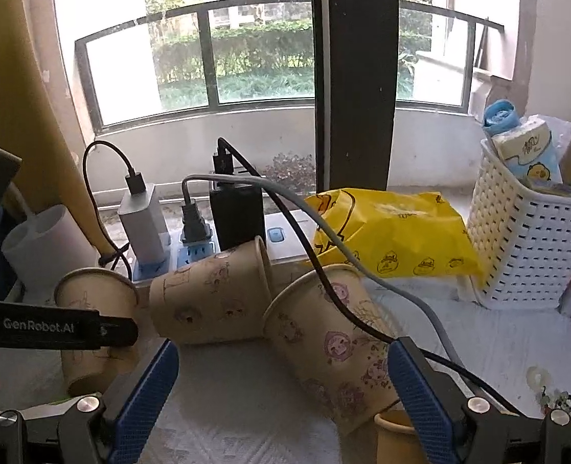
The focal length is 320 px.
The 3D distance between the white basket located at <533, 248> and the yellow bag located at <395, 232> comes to 4.3 inches.
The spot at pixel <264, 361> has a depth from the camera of 8.2 inches.
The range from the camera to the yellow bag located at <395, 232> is 8.2 inches.
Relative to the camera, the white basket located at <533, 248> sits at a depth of 7.0 inches.
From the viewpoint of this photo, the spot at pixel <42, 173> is 9.1 inches away.
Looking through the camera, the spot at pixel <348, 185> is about 13.0 inches away.
